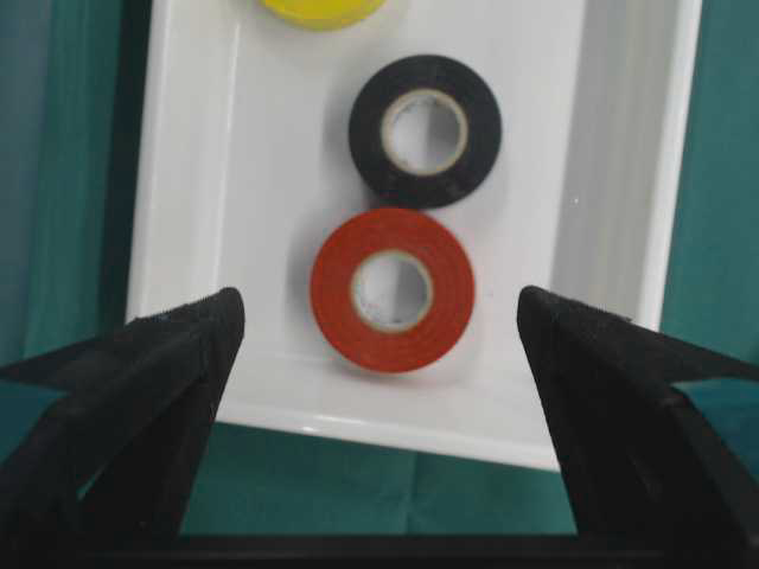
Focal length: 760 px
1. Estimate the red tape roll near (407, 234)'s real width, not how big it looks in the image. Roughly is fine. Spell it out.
Seven centimetres.
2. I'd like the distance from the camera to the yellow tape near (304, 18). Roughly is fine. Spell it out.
Thirty-four centimetres.
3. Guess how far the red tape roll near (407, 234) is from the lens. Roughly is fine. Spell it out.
Thirty-three centimetres.
